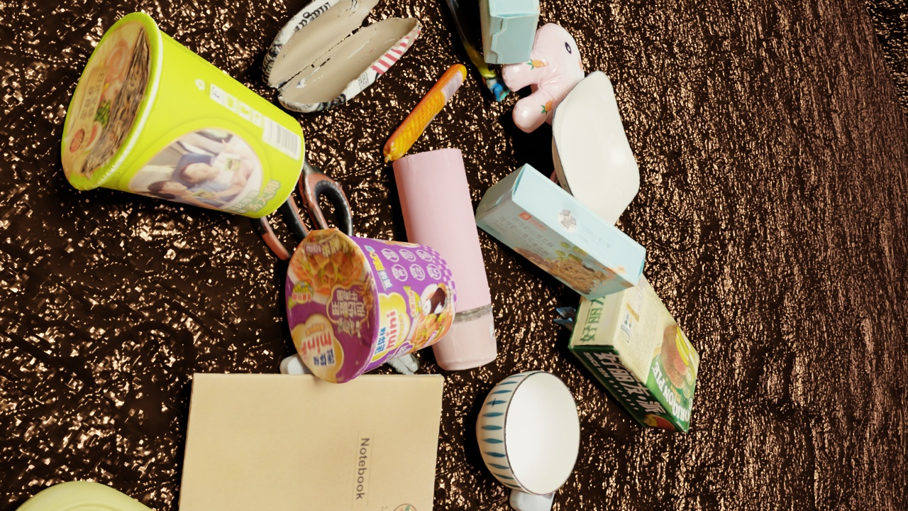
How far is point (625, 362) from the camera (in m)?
0.77
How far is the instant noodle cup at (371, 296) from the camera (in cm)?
50.1
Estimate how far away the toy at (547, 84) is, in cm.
75.9
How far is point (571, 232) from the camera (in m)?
0.66
